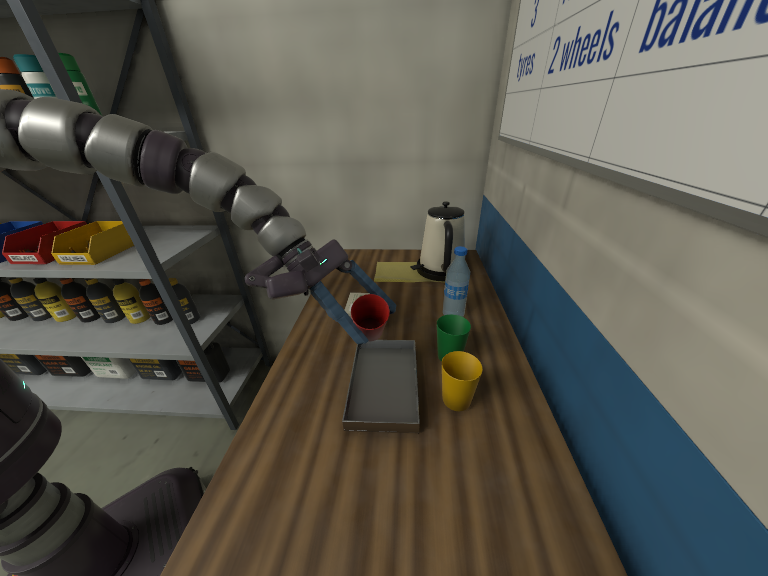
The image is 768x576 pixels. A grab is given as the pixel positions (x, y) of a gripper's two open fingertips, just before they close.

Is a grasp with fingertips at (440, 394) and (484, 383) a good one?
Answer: Yes

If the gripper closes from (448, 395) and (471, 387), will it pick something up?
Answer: No

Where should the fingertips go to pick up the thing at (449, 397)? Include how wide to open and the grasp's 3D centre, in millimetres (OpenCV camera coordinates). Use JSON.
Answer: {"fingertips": [[437, 384], [482, 391]], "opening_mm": 81, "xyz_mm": [139, 184, 531]}

